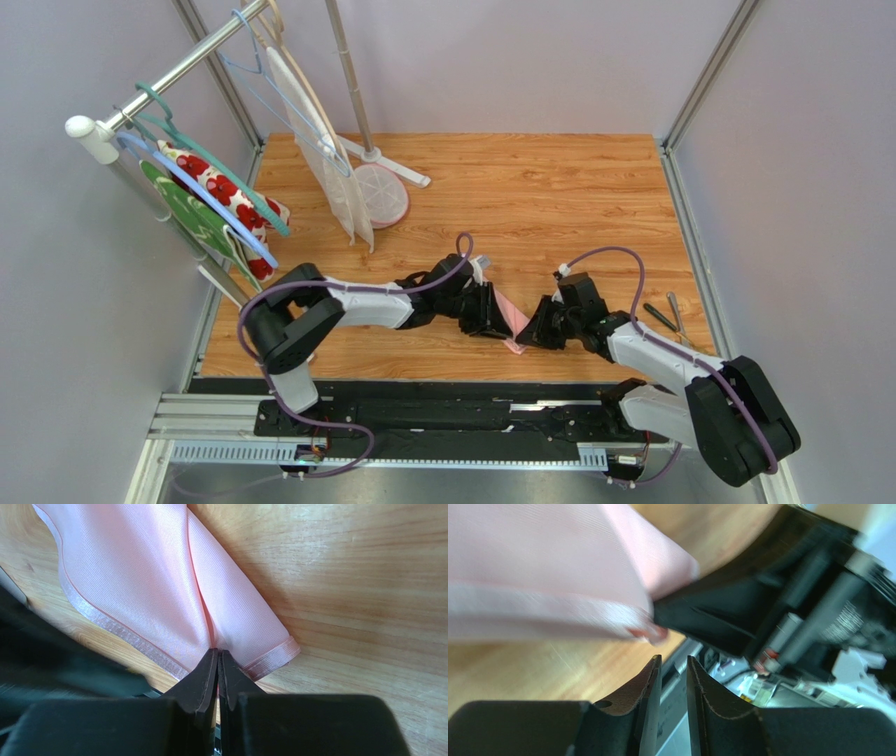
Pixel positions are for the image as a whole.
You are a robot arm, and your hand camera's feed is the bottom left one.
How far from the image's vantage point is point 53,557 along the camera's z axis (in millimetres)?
258

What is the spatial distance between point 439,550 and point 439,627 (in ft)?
0.085

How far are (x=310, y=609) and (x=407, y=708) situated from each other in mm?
56

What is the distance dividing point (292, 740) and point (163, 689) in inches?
9.17

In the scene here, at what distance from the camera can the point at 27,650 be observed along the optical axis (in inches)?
5.40

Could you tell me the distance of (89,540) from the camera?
15.0 centimetres

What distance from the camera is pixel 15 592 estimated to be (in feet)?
1.399

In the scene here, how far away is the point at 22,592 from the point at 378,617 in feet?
1.752

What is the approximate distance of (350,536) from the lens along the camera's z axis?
0.277ft

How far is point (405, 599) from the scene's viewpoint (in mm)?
84

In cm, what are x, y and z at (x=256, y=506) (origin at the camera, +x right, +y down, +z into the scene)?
(1.3, -5.0, 9.9)

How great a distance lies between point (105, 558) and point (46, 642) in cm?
6.0

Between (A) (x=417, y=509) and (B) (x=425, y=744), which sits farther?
(B) (x=425, y=744)

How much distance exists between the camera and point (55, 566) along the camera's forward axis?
0.877 feet

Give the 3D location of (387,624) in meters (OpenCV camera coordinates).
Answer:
(0.060, -0.002, 0.091)

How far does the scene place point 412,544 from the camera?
2.98 inches

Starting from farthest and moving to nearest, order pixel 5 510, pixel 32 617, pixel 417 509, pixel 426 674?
pixel 5 510 > pixel 32 617 > pixel 426 674 > pixel 417 509

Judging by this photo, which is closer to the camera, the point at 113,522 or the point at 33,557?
the point at 113,522

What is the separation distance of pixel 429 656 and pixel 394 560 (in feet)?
0.121

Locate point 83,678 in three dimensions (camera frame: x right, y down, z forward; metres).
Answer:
(-0.084, 0.029, 0.144)

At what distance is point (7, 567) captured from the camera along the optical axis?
413 millimetres

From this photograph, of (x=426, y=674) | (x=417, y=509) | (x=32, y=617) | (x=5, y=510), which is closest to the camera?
(x=417, y=509)
